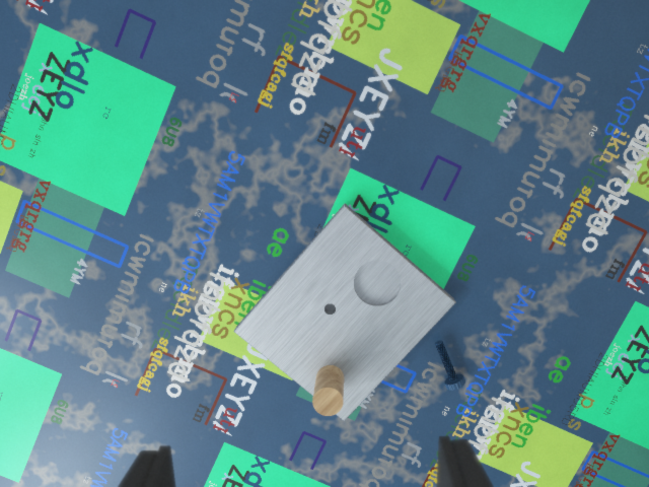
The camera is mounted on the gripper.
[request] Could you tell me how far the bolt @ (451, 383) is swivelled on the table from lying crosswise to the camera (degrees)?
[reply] 67°
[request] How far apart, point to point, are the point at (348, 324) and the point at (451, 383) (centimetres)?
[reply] 7 cm
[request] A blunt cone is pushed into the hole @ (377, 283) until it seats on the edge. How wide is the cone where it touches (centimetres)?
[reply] 3 cm
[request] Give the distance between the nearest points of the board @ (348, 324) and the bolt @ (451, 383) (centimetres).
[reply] 1 cm
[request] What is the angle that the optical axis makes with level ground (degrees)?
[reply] 79°
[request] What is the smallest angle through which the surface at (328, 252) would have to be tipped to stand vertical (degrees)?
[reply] 90°
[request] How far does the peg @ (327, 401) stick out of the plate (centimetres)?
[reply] 3 cm
